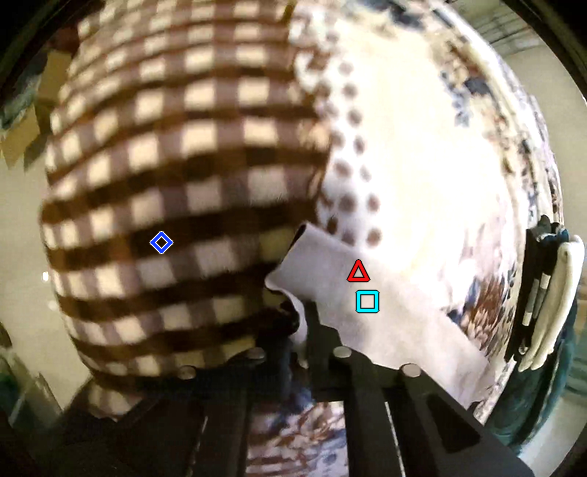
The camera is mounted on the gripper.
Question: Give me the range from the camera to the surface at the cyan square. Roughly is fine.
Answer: 132 mm.

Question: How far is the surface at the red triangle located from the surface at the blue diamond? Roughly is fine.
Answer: 107 mm.

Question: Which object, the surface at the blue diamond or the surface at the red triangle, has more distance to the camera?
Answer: The surface at the red triangle.

